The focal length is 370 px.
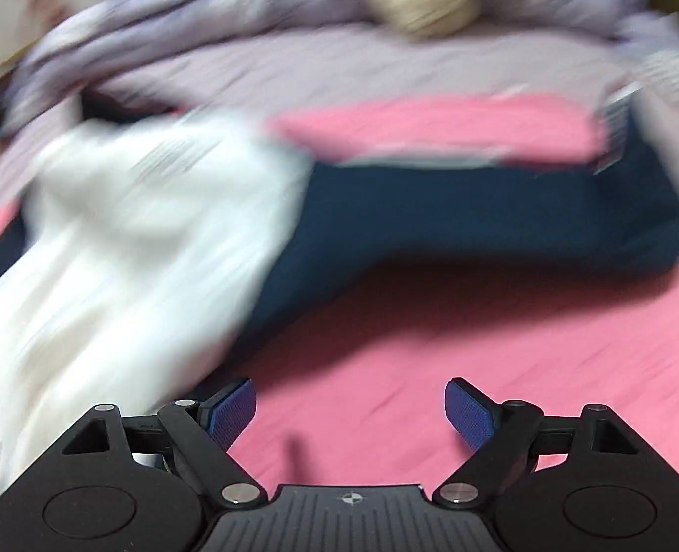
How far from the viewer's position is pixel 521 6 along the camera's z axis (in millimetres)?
614

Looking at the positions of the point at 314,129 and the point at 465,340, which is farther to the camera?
the point at 314,129

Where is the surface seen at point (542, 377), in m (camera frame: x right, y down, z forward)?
(0.103, 0.050, 0.162)

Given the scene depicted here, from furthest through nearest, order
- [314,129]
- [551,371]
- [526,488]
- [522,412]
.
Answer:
[314,129]
[551,371]
[522,412]
[526,488]

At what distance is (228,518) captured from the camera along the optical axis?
46 millimetres

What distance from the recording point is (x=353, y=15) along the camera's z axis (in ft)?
2.173

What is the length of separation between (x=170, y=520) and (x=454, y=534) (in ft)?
0.141

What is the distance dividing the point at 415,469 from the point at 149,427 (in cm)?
11.9

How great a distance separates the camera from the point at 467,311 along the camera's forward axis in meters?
0.200

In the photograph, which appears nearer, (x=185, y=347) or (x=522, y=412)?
(x=522, y=412)

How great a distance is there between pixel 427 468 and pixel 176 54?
3.200 feet

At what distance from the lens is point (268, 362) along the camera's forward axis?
8.36 inches

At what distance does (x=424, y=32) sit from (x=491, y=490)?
29.28 inches

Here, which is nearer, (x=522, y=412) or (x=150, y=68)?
(x=522, y=412)

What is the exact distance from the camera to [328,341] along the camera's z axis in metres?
0.212

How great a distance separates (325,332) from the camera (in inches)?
8.54

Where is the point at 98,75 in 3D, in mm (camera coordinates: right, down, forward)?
(-665, -564, 744)

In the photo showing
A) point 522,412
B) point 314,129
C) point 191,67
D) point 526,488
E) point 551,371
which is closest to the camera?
point 526,488

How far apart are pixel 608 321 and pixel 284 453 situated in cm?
19.7

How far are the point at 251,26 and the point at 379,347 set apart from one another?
81.0 cm

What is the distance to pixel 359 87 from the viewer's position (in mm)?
462

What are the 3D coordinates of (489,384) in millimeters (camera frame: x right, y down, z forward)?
(75, 54, 168)

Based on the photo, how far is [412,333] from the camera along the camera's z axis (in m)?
0.201
